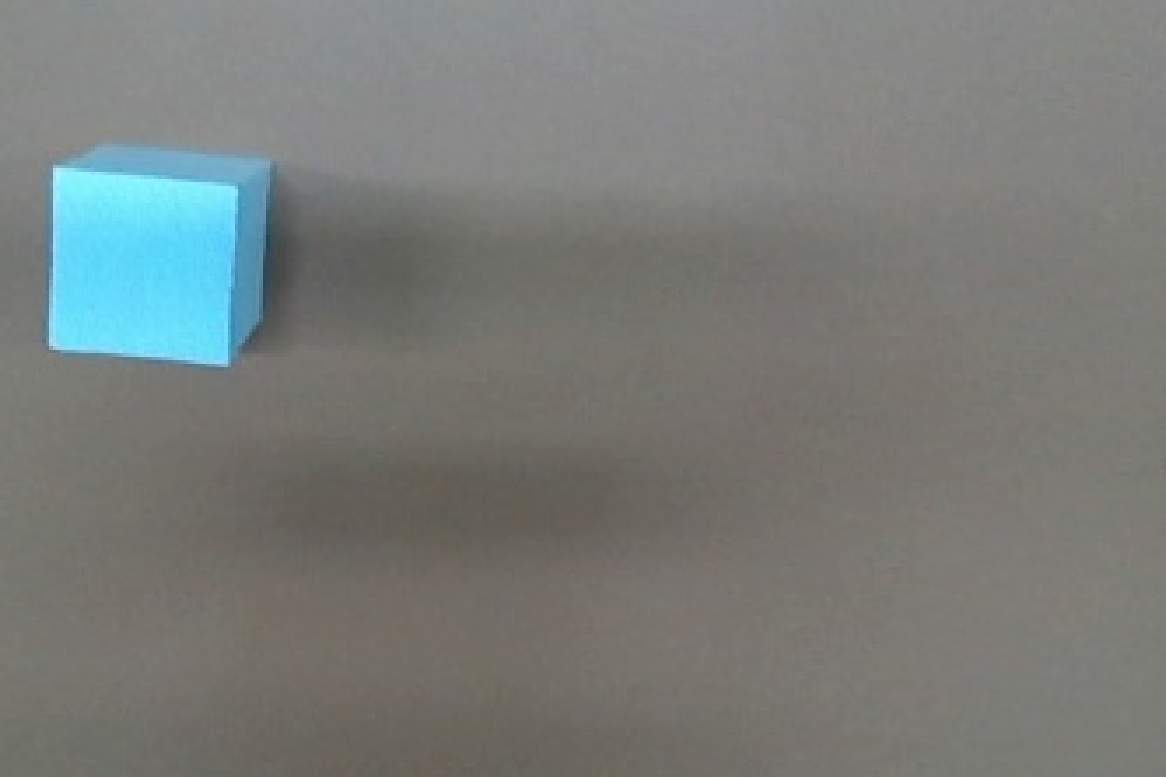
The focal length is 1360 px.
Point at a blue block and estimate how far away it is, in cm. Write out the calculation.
Pixel: (155, 229)
Opposite edges: (55, 247), (261, 262)
Size in the image = √((261 − 55)² + (262 − 247)²) = 207 px
Real size ≈ 6.7 cm
Depth = focal length × real size ÷ size in the image = 1360 × 6.7 ÷ 207 = 44.0 cm
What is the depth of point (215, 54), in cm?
47.0
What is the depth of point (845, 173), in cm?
48.3
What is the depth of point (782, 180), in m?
0.484
